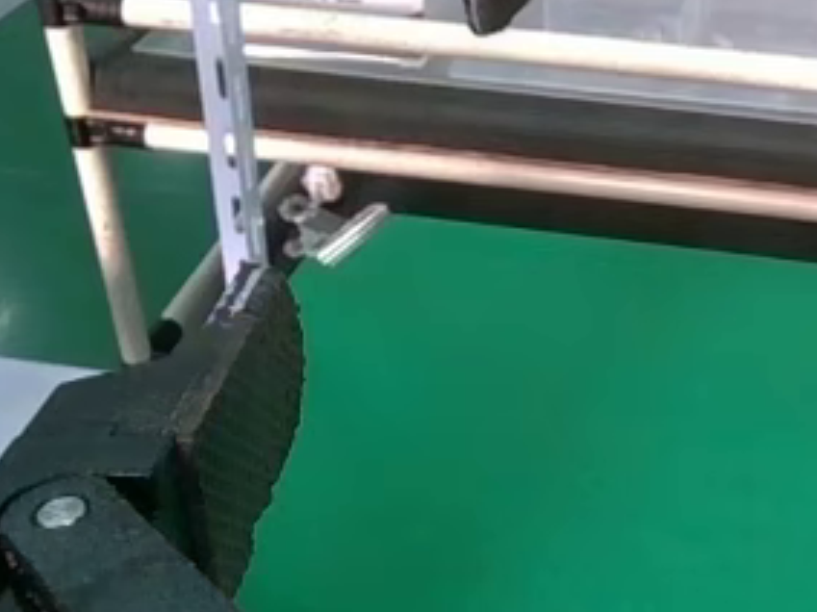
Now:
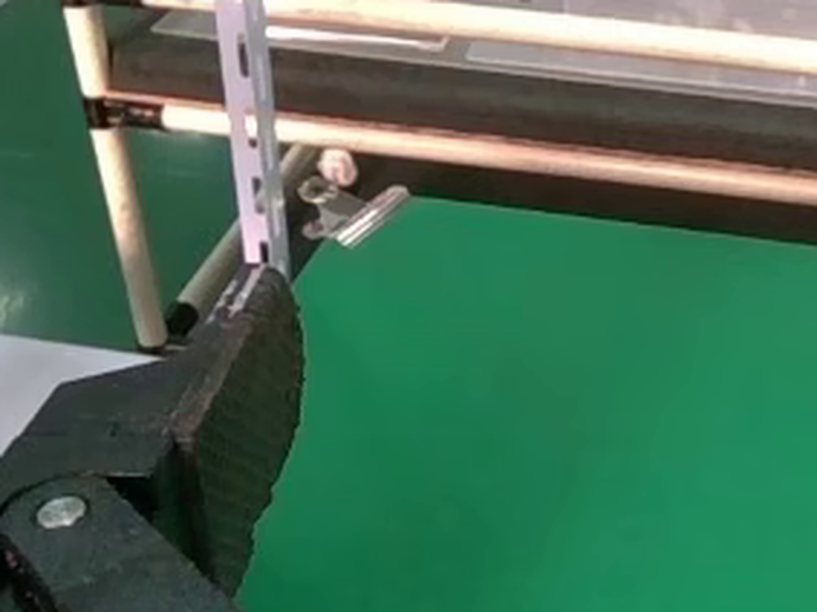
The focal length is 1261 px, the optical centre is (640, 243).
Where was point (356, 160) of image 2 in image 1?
[340, 176]
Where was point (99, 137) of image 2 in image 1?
[82, 155]
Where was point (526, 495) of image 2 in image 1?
[504, 511]
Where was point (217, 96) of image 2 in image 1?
[198, 116]
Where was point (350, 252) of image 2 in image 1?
[331, 270]
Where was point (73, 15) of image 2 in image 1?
[55, 36]
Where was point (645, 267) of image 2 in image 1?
[622, 282]
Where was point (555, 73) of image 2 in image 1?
[536, 89]
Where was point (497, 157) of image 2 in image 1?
[477, 173]
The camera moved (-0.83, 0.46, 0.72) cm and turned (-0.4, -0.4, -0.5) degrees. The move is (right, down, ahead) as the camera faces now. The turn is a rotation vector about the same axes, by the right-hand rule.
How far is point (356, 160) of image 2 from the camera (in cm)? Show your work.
Same point in image 1: (340, 176)
Lens distortion: small
With the camera's turn undone = (340, 176) rotated by (0.4, 0.4, 0.5) degrees = (350, 165)
Shift in x = 350 - 356 = -6 px, too small to triangulate
Estimated depth ≈ 115.8 cm
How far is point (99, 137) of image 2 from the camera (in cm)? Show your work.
Same point in image 1: (82, 155)
Lens distortion: small
With the camera's turn undone = (82, 155) rotated by (0.4, 0.4, 0.5) degrees = (93, 142)
Shift in x = 93 - 99 = -6 px, too small to triangulate
Estimated depth ≈ 111.1 cm
